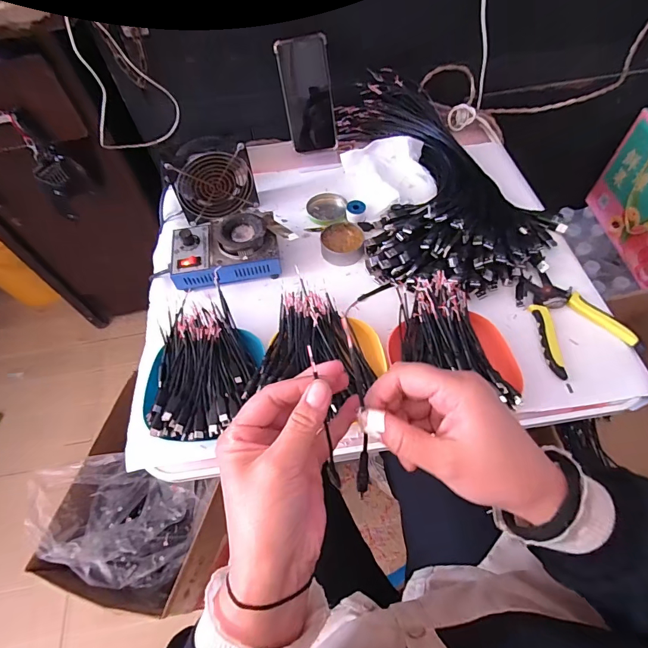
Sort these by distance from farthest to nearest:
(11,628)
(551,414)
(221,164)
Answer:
(11,628) → (221,164) → (551,414)

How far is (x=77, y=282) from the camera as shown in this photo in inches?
40.44

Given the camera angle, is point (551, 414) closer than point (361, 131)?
Yes

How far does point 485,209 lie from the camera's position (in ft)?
1.903

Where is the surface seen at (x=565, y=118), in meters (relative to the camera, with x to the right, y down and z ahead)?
(0.491, -0.418, 0.805)

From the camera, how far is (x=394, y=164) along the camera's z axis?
0.660 metres

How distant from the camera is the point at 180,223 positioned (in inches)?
25.07

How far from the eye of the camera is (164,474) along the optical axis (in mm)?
430

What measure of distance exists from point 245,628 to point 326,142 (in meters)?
0.671

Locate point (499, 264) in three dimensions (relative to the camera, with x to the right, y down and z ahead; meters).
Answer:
(0.228, -0.077, 0.514)

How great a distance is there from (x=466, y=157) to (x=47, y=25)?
0.606 meters

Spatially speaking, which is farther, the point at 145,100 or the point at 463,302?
the point at 145,100

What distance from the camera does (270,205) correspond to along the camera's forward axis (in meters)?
0.645

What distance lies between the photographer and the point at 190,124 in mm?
682

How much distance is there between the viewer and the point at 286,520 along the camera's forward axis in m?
0.229

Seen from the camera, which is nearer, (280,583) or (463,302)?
(280,583)

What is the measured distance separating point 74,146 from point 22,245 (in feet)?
1.058

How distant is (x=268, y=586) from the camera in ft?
0.730

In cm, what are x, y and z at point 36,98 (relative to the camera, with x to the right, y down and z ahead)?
(-45.1, -35.4, 62.3)

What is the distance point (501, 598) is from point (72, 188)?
913 mm

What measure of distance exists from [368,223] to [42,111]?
22.06 inches

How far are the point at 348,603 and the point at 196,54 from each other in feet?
2.499

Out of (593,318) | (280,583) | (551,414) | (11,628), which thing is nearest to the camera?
(280,583)
